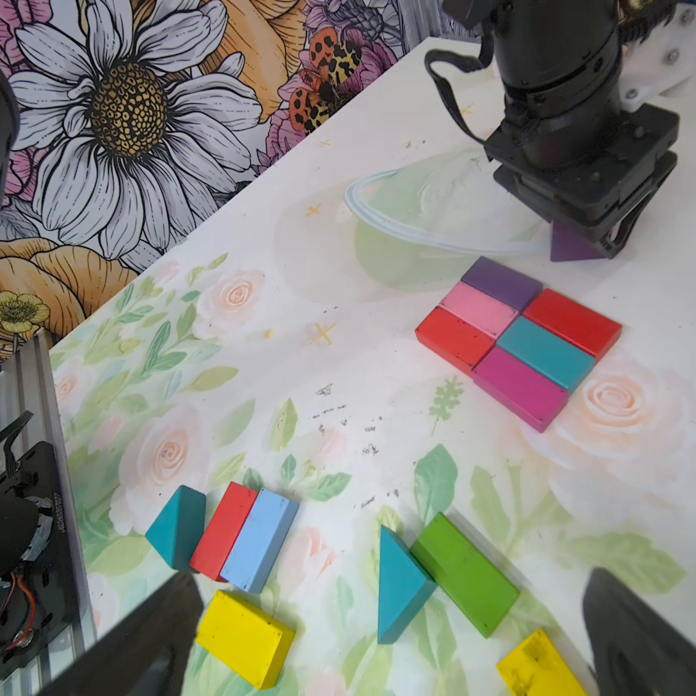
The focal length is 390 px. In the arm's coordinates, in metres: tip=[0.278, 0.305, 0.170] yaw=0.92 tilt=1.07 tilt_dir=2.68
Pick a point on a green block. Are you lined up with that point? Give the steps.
Green block: at (467, 576)
Where the gripper would land if it went straight down: (478, 613)
Offset right in the image ≈ -0.005 m
Offset up in the image ≈ 0.018 m
Image right, in the arm's axes = (cos(yaw), sin(yaw)) = (cos(0.92), sin(0.92)) = (0.606, 0.796)
Image up, in the arm's axes = (-sin(yaw), cos(yaw)) = (-0.796, 0.606)
Move = offset right × image right + offset up × image up = -0.005 × (0.606, 0.796) + 0.018 × (-0.796, 0.606) = (-0.017, 0.007) m
Goal = tip + move = (0.278, 0.305) + (-0.017, 0.007) = (0.261, 0.312) m
Distance to move = √((-0.017)² + 0.007²) = 0.018 m
Lined up (within 0.02 m)? 0.018 < 0.02, so yes
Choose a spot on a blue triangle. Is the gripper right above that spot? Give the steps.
Blue triangle: at (173, 535)
Where the gripper would land if it went straight down: (478, 613)
Offset right in the image ≈ -0.210 m
Offset up in the image ≈ 0.046 m
Image right, in the arm's axes = (cos(yaw), sin(yaw)) = (cos(0.92), sin(0.92)) = (0.606, 0.796)
Image up, in the arm's axes = (-sin(yaw), cos(yaw)) = (-0.796, 0.606)
Move = offset right × image right + offset up × image up = -0.210 × (0.606, 0.796) + 0.046 × (-0.796, 0.606) = (-0.164, -0.139) m
Goal = tip + move = (0.278, 0.305) + (-0.164, -0.139) = (0.114, 0.166) m
Distance to move = √((-0.164)² + (-0.139)²) = 0.215 m
Lined up (within 0.02 m)? 0.215 ≥ 0.02, so no
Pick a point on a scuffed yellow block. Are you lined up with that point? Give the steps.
Scuffed yellow block: at (243, 636)
Where the gripper would land if it went straight down: (478, 613)
Offset right in the image ≈ -0.147 m
Offset up in the image ≈ -0.010 m
Image right, in the arm's axes = (cos(yaw), sin(yaw)) = (cos(0.92), sin(0.92)) = (0.606, 0.796)
Image up, in the arm's axes = (-sin(yaw), cos(yaw)) = (-0.796, 0.606)
Move = offset right × image right + offset up × image up = -0.147 × (0.606, 0.796) + (-0.010) × (-0.796, 0.606) = (-0.081, -0.123) m
Goal = tip + move = (0.278, 0.305) + (-0.081, -0.123) = (0.197, 0.182) m
Distance to move = √((-0.081)² + (-0.123)²) = 0.147 m
Lined up (within 0.02 m)? 0.147 ≥ 0.02, so no
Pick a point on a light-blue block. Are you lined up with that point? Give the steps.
Light-blue block: at (246, 569)
Where the gripper would land if it went straight down: (478, 613)
Offset right in the image ≈ -0.152 m
Offset up in the image ≈ 0.025 m
Image right, in the arm's axes = (cos(yaw), sin(yaw)) = (cos(0.92), sin(0.92)) = (0.606, 0.796)
Image up, in the arm's axes = (-sin(yaw), cos(yaw)) = (-0.796, 0.606)
Move = offset right × image right + offset up × image up = -0.152 × (0.606, 0.796) + 0.025 × (-0.796, 0.606) = (-0.112, -0.106) m
Goal = tip + move = (0.278, 0.305) + (-0.112, -0.106) = (0.166, 0.199) m
Distance to move = √((-0.112)² + (-0.106)²) = 0.154 m
Lined up (within 0.02 m)? 0.154 ≥ 0.02, so no
